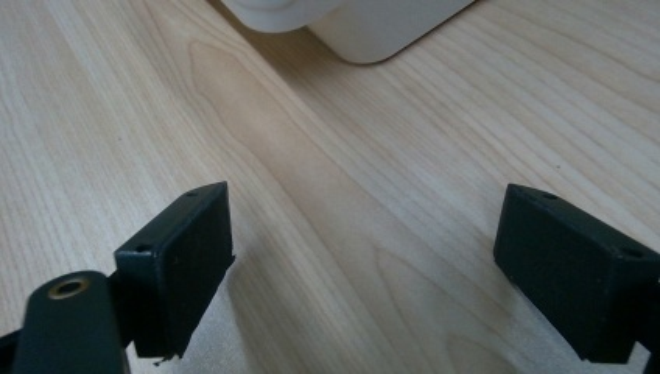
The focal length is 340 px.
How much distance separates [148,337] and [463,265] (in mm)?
83

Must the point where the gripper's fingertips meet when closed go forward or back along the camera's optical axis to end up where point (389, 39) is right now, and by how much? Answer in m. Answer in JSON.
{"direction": "forward", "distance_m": 0.020}

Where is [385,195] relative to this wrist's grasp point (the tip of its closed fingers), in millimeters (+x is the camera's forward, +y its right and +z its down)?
(1, 10, -4)

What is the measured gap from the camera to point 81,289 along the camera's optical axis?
0.058 metres

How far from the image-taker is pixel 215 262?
0.265 feet

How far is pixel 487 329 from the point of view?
3.62 inches

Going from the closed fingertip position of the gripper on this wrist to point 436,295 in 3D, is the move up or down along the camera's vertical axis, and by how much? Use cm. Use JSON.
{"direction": "down", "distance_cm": 2.5}

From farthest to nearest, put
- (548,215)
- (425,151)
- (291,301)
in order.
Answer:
(425,151)
(291,301)
(548,215)

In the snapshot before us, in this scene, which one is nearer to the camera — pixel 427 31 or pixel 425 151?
pixel 425 151

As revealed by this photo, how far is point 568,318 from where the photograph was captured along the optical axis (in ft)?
0.224

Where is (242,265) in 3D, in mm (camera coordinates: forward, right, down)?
(105, -27, 24)

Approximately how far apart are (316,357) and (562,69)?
0.466ft

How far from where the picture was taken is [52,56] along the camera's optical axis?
158mm

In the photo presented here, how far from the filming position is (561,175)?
0.370 feet

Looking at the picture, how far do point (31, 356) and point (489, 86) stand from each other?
0.149 metres

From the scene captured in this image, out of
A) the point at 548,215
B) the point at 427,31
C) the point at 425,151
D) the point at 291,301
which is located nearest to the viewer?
the point at 548,215

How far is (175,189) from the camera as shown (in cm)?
11.9

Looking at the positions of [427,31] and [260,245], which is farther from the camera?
[427,31]

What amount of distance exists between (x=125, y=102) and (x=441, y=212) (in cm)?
13.3

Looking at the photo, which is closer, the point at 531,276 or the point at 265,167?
the point at 531,276

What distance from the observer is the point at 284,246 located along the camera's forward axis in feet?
0.350

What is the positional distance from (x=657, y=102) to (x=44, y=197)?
0.746ft

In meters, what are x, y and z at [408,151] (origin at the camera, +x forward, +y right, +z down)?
(0.121, 0.028, -0.012)

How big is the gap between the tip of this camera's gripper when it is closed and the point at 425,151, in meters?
0.033

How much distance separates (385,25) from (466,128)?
0.048m

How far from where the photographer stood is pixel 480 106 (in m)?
0.129

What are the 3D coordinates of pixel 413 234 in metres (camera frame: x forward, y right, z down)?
(0.106, 0.026, 0.015)
